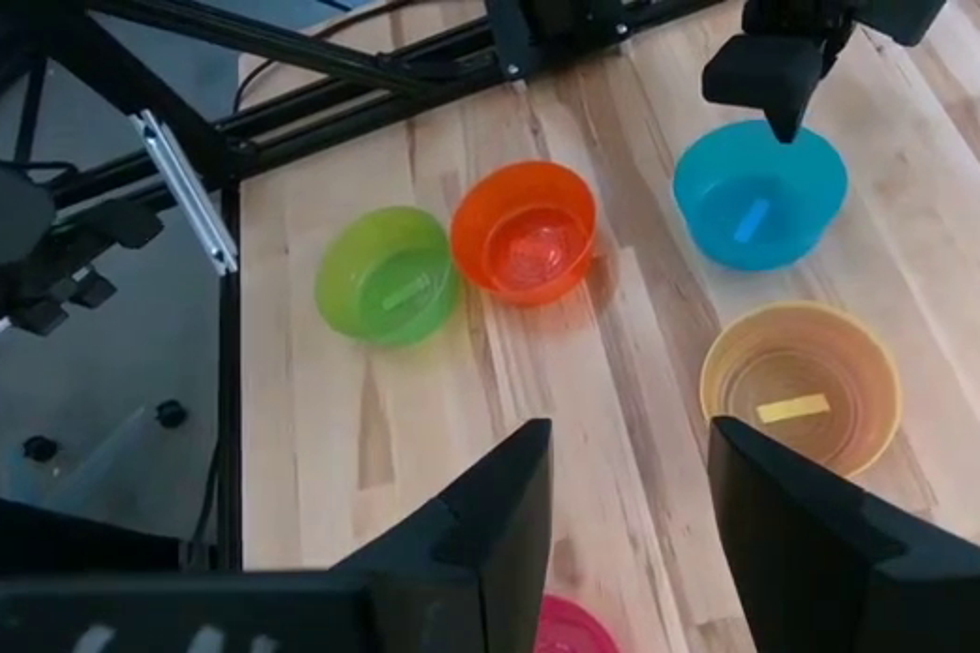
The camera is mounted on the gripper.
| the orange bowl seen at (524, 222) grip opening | 116 millimetres |
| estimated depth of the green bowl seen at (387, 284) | 529 millimetres |
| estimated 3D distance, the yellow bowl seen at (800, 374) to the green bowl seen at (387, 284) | 346 millimetres |
